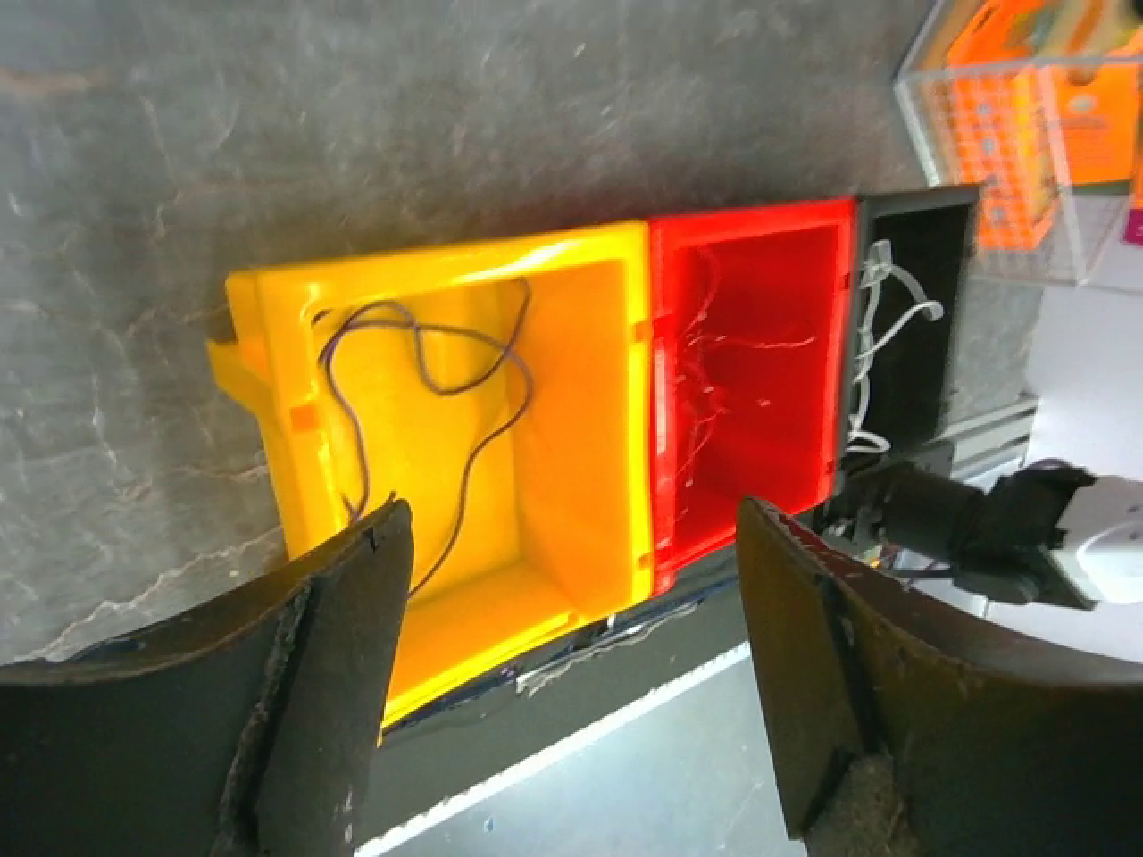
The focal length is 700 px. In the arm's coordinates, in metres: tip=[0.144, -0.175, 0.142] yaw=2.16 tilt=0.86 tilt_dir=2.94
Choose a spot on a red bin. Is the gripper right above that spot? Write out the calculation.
Red bin: pixel (752, 295)
Spot straight below the gripper: (336, 399)
Offset right in the image ≈ 0.189 m
Offset up in the image ≈ 0.024 m
Image right, in the arm's axes = (cos(yaw), sin(yaw)) = (cos(2.16), sin(2.16)) = (-0.556, 0.831)
Image up, in the arm's axes = (-sin(yaw), cos(yaw)) = (-0.831, -0.556)
Move = offset right * image right + offset up * image up = 0.189 * (-0.556, 0.831) + 0.024 * (-0.831, -0.556) = (-0.125, 0.144) m
Goal = tip + move = (0.144, -0.175) + (-0.125, 0.144) = (0.019, -0.031) m
Length of the move = sqrt((-0.125)^2 + 0.144^2) = 0.191 m
Lined up (within 0.02 m)? 0.191 >= 0.02, so no
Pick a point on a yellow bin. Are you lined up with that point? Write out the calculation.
Yellow bin: pixel (549, 557)
Spot straight below the gripper: (336, 399)
Offset right in the image ≈ 0.077 m
Offset up in the image ≈ -0.081 m
Image right, in the arm's axes = (cos(yaw), sin(yaw)) = (cos(2.16), sin(2.16)) = (-0.556, 0.831)
Image up, in the arm's axes = (-sin(yaw), cos(yaw)) = (-0.831, -0.556)
Move = offset right * image right + offset up * image up = 0.077 * (-0.556, 0.831) + (-0.081) * (-0.831, -0.556) = (0.024, 0.109) m
Goal = tip + move = (0.144, -0.175) + (0.024, 0.109) = (0.168, -0.066) m
Length of the move = sqrt(0.024^2 + 0.109^2) = 0.112 m
Lined up (within 0.02 m)? 0.112 >= 0.02, so no
